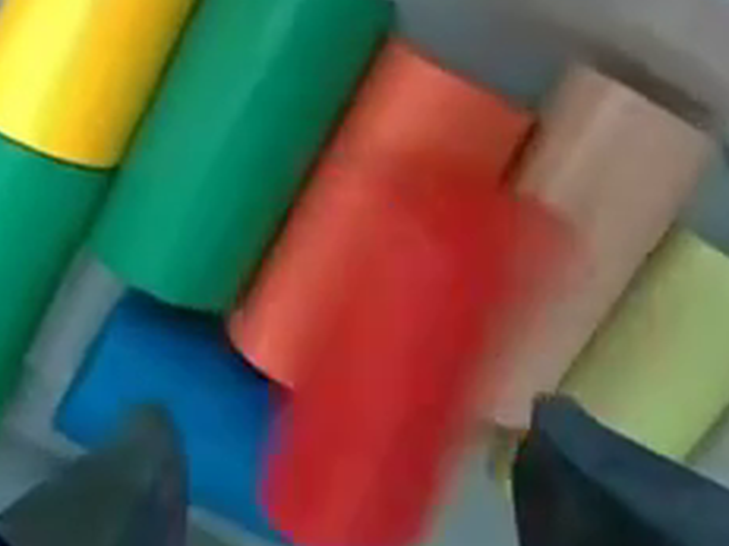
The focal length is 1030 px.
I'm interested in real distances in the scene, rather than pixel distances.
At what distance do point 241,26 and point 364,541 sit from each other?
85mm

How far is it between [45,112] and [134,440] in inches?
3.22

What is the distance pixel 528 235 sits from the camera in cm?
16.0

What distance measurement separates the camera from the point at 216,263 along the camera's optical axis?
0.553ft

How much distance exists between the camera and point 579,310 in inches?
6.91

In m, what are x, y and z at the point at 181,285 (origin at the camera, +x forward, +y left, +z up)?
(0.168, 0.031, -0.002)

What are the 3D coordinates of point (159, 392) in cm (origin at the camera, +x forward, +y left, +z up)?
(17.0, 3.5, -2.0)

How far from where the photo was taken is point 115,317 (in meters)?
0.172

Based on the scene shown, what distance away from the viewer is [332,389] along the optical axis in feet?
0.539

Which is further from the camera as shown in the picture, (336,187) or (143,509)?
(336,187)

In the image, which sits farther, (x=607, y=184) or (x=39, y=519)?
(x=607, y=184)

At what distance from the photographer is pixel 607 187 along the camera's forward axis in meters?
0.165

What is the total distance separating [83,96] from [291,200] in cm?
3.8

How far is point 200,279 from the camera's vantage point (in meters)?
0.169

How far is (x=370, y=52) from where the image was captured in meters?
0.170

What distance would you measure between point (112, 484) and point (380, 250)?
85mm

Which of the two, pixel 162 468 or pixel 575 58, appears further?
pixel 575 58
